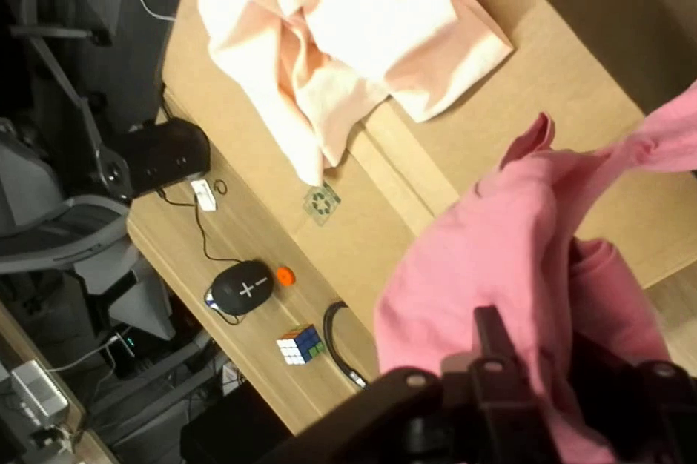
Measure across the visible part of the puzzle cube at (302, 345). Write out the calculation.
Actual span ≈ 8.4 cm
Opposite edges: (283, 356), (319, 336)
Apparent span = √((319 − 283)² + (356 − 336)²) = 41 px
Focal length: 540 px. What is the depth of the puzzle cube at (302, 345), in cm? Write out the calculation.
Distance from the camera = focal length × actual span / apparent span = 540 × 8.4 / 41 = 110.6 cm
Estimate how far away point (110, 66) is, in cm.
245.7
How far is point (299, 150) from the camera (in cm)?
48.7
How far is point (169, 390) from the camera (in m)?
3.04
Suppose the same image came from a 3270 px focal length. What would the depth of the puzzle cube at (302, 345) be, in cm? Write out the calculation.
Distance from the camera = focal length × actual span / apparent span = 3270 × 8.4 / 41 = 670.0 cm
